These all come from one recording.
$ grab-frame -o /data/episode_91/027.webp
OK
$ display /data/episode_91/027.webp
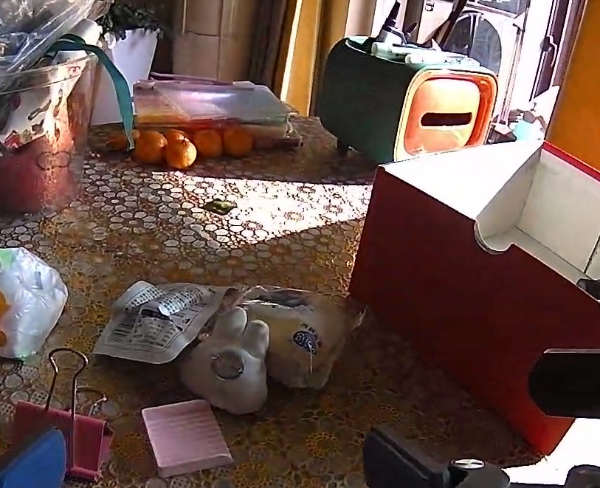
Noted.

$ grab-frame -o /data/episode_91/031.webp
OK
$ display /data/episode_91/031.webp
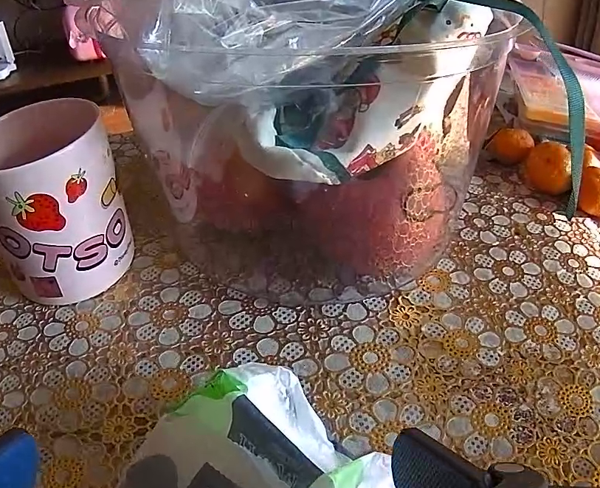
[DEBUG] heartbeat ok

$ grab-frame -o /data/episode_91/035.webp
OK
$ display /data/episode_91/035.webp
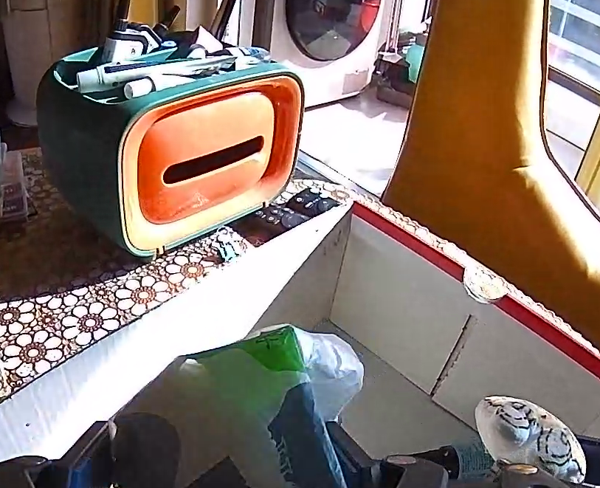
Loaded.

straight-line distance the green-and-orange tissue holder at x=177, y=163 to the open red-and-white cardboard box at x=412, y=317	20.3 centimetres
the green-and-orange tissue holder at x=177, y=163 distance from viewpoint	40.4 centimetres
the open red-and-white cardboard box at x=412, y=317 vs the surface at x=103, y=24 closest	the open red-and-white cardboard box at x=412, y=317
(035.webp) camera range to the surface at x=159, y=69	38.4 centimetres
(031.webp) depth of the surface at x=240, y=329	27.9 centimetres
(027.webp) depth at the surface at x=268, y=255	47.0 centimetres
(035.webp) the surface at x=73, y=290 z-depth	40.7 centimetres
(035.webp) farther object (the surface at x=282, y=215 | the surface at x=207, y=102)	the surface at x=282, y=215
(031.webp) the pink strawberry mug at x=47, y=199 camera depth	24.9 centimetres
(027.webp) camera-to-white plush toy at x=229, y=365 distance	30.4 centimetres
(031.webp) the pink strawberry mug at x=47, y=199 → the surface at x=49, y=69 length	144.2 centimetres
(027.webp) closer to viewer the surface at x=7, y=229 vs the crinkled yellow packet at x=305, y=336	the crinkled yellow packet at x=305, y=336
